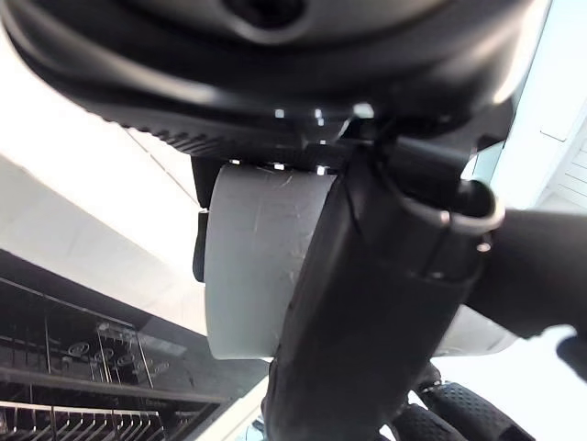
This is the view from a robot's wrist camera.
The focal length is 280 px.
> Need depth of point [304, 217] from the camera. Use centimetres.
approx. 8.9 cm
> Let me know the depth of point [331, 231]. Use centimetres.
approx. 6.1 cm
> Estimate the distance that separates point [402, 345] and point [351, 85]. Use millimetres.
approx. 54 mm
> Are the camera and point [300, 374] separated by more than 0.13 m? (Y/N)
N
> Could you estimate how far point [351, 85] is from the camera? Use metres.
approx. 0.048 m
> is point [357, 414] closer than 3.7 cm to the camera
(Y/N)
N
